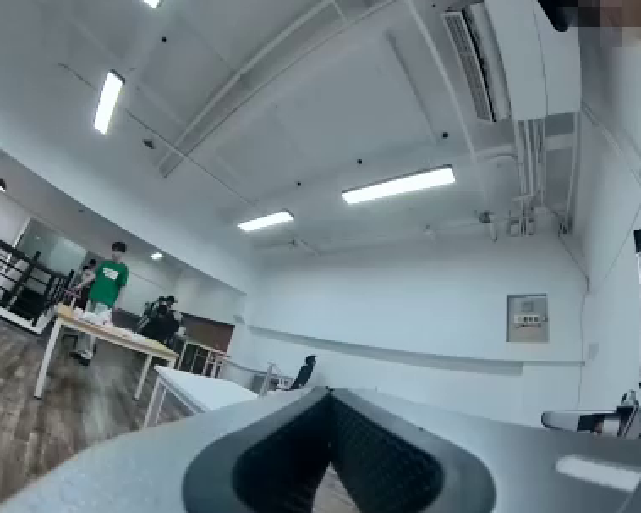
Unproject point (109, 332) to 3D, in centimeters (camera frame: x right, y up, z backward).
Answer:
(-184.0, -65.1, -178.6)

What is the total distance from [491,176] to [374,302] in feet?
7.550

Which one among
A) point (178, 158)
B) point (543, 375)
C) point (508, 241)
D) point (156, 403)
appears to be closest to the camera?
point (156, 403)

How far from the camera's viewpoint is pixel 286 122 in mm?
2829

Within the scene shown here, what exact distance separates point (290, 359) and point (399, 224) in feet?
9.746

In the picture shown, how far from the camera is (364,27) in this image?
63.79 inches

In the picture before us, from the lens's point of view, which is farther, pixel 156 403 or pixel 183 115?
pixel 183 115

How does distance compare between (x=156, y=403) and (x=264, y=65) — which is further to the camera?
(x=264, y=65)

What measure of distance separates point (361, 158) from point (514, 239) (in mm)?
2234

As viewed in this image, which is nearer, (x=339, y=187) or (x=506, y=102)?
(x=506, y=102)

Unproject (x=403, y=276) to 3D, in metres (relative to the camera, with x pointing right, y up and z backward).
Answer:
(1.215, -0.295, -3.603)

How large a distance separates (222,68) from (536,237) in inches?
166.92

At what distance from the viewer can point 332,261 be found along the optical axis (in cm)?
464.3

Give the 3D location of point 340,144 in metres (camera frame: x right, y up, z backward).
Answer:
(0.241, 1.347, -2.912)

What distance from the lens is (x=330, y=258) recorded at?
469.8 centimetres

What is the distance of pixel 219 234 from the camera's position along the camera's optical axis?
513.5 cm

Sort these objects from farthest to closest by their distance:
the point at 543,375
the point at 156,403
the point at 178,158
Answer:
the point at 178,158, the point at 543,375, the point at 156,403

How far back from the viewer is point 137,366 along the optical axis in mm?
3874

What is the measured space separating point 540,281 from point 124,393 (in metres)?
5.118

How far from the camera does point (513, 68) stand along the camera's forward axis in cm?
117.0

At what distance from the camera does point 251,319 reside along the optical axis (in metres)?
5.346

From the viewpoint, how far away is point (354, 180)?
3.366 metres

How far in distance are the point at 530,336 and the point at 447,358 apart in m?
0.996
